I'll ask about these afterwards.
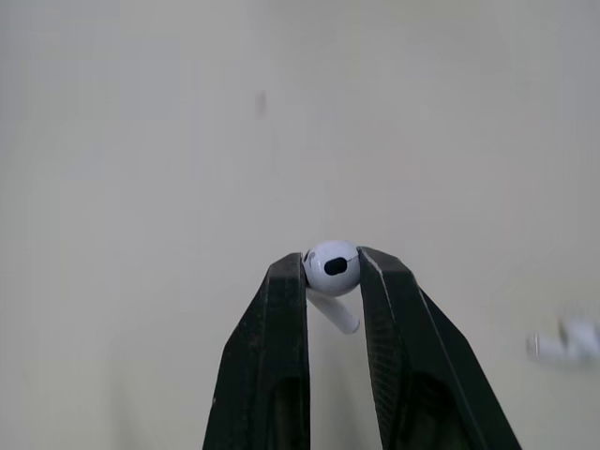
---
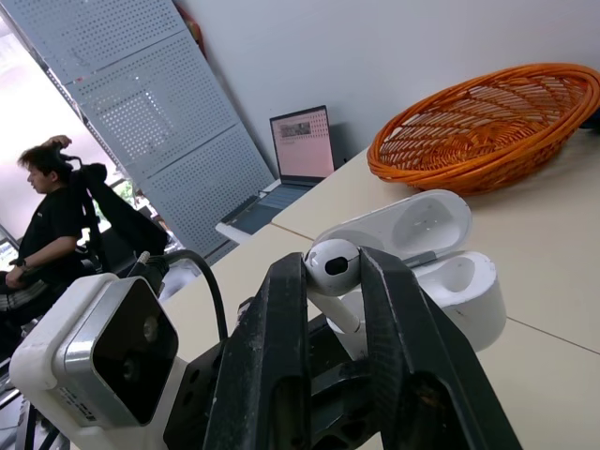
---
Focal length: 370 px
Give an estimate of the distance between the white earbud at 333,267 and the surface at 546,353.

25.6 cm

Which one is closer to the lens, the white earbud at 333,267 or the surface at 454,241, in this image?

the white earbud at 333,267

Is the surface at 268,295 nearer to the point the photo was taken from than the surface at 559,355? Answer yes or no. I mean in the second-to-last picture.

yes

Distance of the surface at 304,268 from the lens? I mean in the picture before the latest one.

9.1 cm

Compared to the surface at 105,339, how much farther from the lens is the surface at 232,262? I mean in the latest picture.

49.9 cm

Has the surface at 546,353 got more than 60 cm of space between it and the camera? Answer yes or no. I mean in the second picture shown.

no

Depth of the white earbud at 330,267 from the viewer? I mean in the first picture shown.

9.2 cm

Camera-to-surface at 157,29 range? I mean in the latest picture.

126.7 cm

